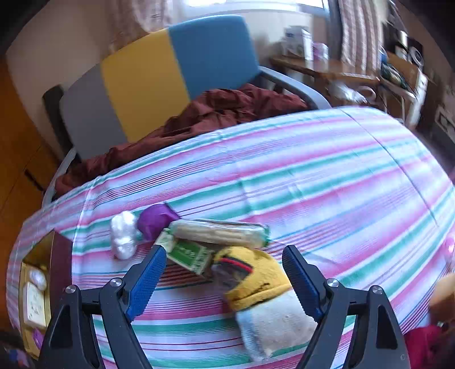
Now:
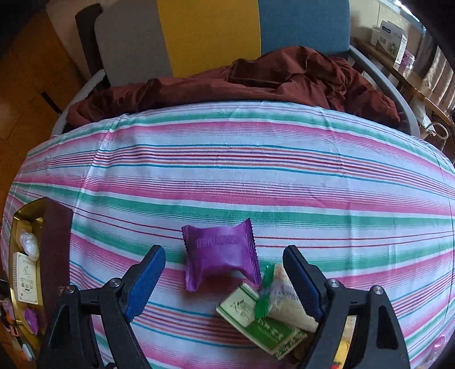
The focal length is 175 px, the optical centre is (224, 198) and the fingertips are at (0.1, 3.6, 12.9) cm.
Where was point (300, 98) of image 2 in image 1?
[207, 129]
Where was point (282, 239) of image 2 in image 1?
[193, 208]
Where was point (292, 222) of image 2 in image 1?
[198, 198]
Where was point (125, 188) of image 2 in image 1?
[106, 214]
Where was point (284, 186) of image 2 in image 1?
[191, 182]
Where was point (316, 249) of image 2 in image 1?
[218, 207]
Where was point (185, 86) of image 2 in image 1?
[133, 147]
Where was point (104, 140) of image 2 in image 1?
[88, 194]
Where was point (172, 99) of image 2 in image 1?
[127, 158]
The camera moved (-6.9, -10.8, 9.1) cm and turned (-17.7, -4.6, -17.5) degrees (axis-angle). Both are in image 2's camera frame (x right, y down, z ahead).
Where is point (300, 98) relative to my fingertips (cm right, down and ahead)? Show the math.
Match in image 1: (207, 129)
Lens distortion: too large to triangulate
Depth by eye ≈ 23.8 cm
Right of the camera ≈ 12.8 cm
Down from the camera ≈ -16.8 cm
From the fingertips = (right, down, depth) - fingertips = (12.8, -16.8, 23.8) - (0.1, 3.6, 12.9) = (12.7, -20.4, 10.9) cm
Between the fingers? no
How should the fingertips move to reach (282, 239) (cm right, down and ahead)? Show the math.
Match in image 1: (193, 208)
Lens distortion: small
Without the rotation = (193, 208) rotated by (17.7, 4.6, 17.5) degrees = (213, 146)
Disparity in y = 146 - 239 = -93 px
Pixels from centre = 146 - 198 = -52 px
Depth = (focal length * move down - pixels from centre * move ahead) / disparity = (175 * (-10.8) - (-52) * 9.1) / (-93) = (-1890 - (-473.2)) / (-93) = -1416.8 / (-93) = 15.2 cm
Right of the camera ≈ 5.4 cm
Down from the camera ≈ 3.9 cm
From the fingertips = (right, down, depth) - fingertips = (5.4, 3.9, 15.2) - (0.1, 3.6, 12.9) = (5.3, 0.3, 2.3) cm
Between the fingers? no
